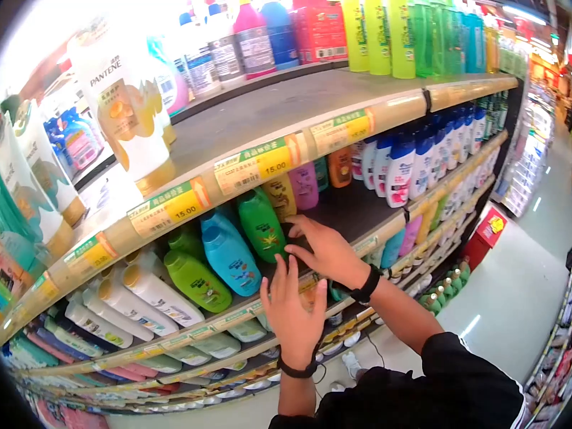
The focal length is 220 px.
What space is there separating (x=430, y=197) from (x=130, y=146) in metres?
0.59

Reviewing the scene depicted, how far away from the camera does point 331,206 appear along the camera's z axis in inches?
23.14

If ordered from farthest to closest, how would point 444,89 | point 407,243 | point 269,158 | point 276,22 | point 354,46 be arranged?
point 407,243
point 276,22
point 354,46
point 444,89
point 269,158

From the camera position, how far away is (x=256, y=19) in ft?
1.28

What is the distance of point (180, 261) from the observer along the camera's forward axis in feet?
0.90

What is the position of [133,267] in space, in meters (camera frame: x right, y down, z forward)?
(-0.222, 0.078, 0.256)

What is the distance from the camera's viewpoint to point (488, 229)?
1117 mm

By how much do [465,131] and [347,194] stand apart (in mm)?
398

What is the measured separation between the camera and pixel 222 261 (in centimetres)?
31.3

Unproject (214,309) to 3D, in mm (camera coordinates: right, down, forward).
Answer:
(-132, 174, 363)

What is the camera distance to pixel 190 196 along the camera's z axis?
0.20m

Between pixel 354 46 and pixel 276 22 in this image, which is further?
pixel 276 22

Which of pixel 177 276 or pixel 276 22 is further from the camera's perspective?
pixel 276 22

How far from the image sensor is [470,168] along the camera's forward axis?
20.29 inches

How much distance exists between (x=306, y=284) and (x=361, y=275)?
11.7 centimetres

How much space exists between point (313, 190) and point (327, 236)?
163 mm

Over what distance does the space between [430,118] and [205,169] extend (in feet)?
1.63

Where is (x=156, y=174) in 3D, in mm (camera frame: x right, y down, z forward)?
(-131, -38, 191)

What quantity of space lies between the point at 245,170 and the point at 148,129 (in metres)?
0.10

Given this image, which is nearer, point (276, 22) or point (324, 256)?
point (324, 256)

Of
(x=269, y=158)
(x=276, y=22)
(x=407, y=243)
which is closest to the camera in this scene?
(x=269, y=158)

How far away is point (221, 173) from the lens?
200mm

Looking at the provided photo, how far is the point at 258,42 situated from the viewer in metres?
0.39
